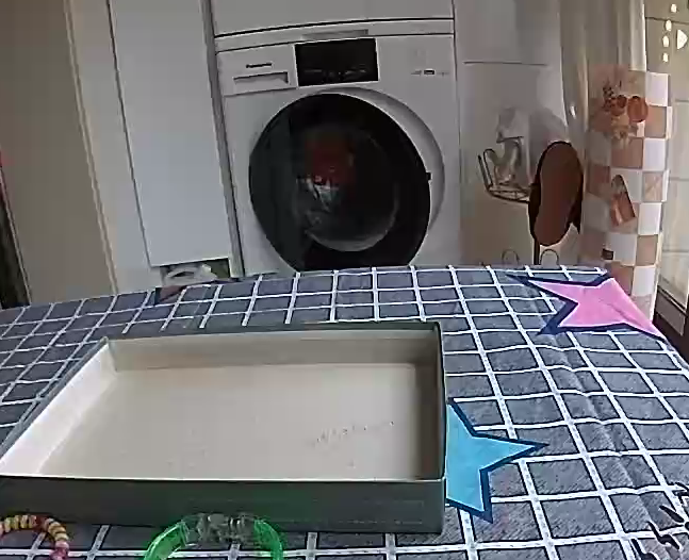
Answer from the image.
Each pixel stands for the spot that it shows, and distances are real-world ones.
dist pixel [479, 487] to pixel [400, 108]: 137 cm
closer to viewer pixel [551, 202] vs pixel [192, 363]: pixel [192, 363]
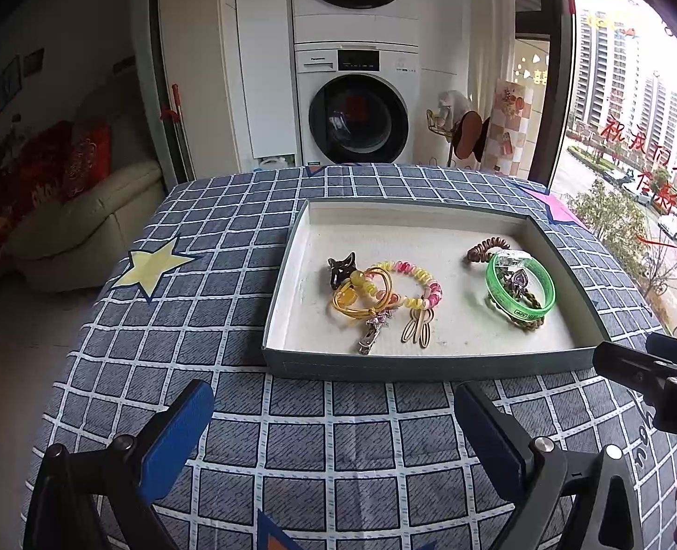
dist pixel [218, 169] to pixel [289, 367]: 115 cm
closer to viewer pixel [343, 325] vs pixel [203, 283]: pixel [343, 325]
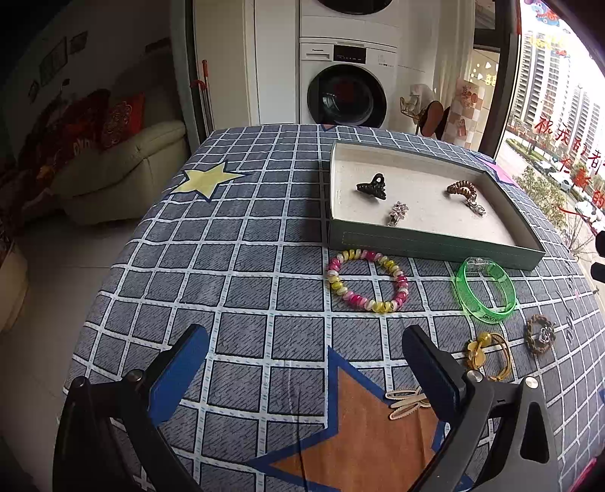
dist pixel [138, 237] to pixel [360, 355]: 27 cm
closer to viewer pixel [205, 224] vs pixel [316, 302]: pixel [316, 302]
